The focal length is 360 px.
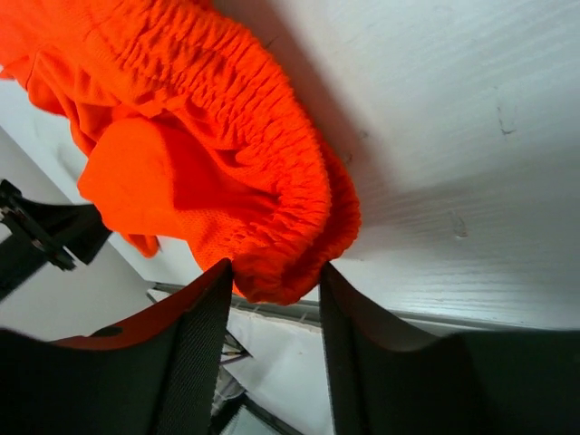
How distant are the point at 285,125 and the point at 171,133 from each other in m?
0.085

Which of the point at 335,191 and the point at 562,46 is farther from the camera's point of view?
the point at 335,191

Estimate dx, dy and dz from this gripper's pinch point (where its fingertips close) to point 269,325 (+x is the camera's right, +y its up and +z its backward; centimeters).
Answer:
(-1.7, -9.3, -22.5)

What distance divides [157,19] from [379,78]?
0.081 m

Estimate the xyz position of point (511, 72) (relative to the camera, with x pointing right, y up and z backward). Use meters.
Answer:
(0.058, 0.040, -0.092)

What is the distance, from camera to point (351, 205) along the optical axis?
0.144 m

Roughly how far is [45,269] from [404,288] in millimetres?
821

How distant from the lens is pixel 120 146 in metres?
0.228

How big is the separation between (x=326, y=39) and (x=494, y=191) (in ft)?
0.253

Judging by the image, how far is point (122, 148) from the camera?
0.747ft

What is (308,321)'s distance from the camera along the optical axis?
314mm

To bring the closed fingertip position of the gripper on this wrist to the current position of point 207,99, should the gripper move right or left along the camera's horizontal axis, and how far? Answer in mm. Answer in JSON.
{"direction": "left", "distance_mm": 28}

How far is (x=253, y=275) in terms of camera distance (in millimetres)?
136

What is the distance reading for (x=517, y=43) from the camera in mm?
87

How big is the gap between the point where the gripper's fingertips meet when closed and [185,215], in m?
0.060

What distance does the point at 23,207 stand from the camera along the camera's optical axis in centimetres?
43.1

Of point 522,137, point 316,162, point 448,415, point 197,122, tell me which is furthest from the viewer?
point 197,122

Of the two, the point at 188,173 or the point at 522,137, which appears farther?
the point at 188,173

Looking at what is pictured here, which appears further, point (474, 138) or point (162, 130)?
point (162, 130)

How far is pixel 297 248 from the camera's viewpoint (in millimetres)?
137

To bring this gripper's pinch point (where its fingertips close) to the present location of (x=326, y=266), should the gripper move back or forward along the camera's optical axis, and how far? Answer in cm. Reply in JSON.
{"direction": "back", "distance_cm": 2.4}

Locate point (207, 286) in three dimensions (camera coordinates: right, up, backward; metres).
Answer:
(-0.025, -0.019, -0.106)

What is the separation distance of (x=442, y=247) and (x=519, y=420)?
131 millimetres

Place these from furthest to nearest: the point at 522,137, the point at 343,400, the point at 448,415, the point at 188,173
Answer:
the point at 188,173
the point at 522,137
the point at 343,400
the point at 448,415

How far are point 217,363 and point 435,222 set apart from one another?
3.90 inches

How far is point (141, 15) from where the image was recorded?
0.401 feet

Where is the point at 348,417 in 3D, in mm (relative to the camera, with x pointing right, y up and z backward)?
(11, -37, -66)
